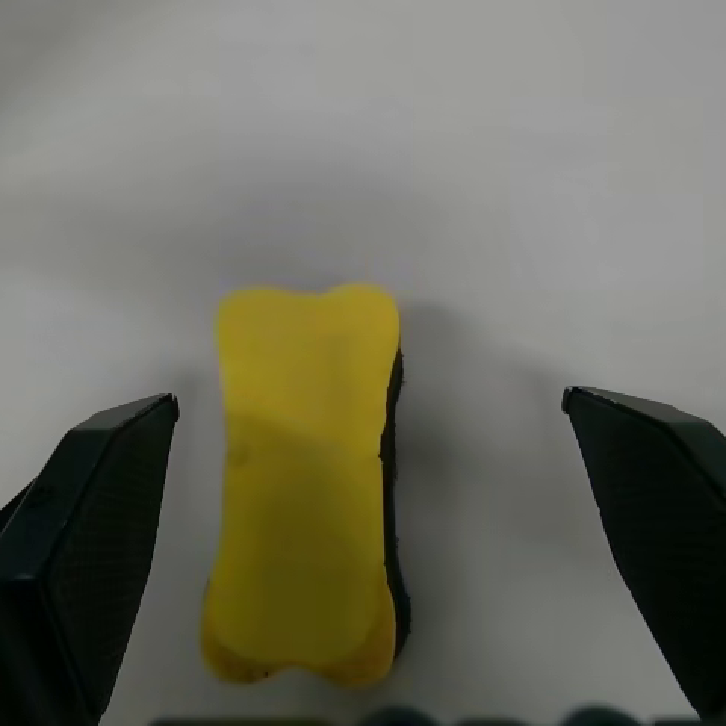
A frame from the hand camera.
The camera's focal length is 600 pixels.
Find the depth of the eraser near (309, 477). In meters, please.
0.099
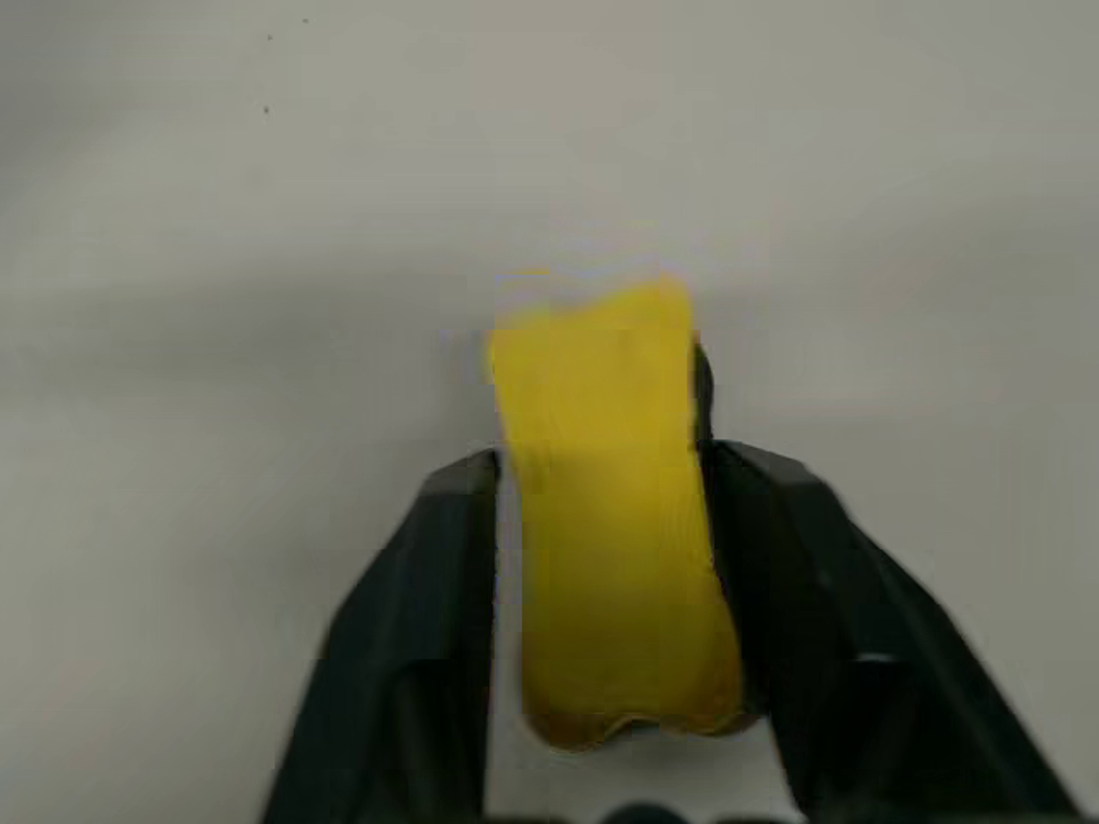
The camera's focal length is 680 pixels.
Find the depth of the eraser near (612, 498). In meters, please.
0.088
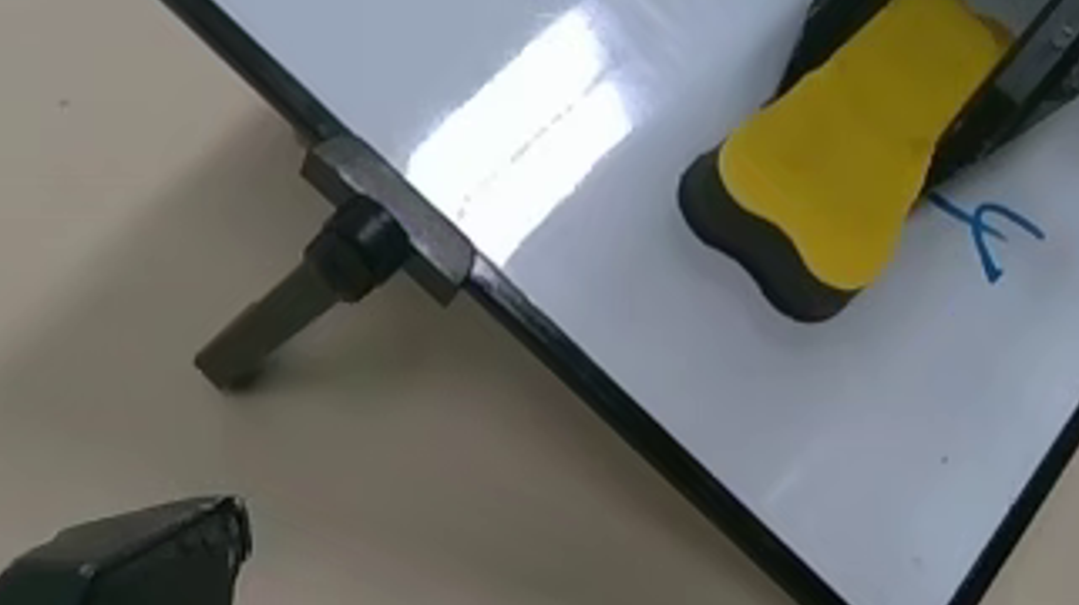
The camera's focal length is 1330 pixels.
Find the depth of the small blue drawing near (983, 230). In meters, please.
0.261
